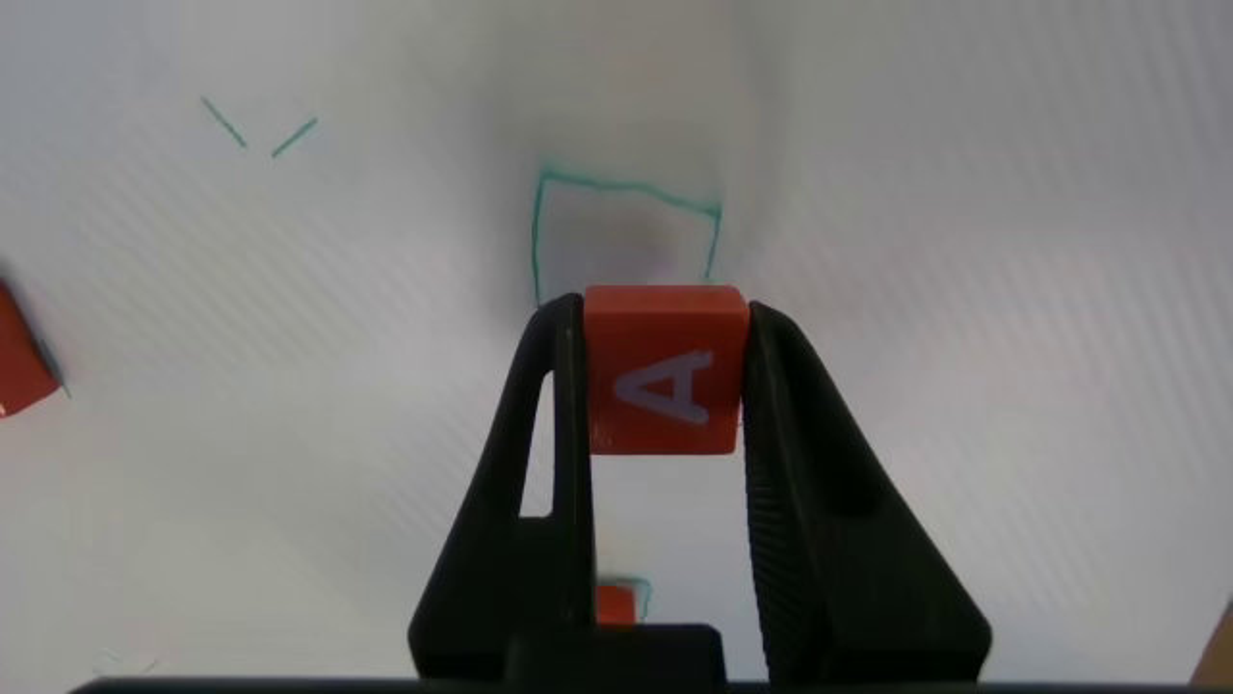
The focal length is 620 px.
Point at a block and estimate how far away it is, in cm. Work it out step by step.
Location: (665, 330)
Endpoints: (666, 286), (666, 453)
Size in pixels = 453 - 286 = 167 px
True size: about 3.2 cm
Depth = focal length * true size / size in pixels = 620 * 3.2 / 167 = 11.9 cm
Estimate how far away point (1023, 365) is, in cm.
15.2
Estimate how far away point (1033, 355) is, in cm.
15.1
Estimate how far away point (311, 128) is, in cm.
13.0
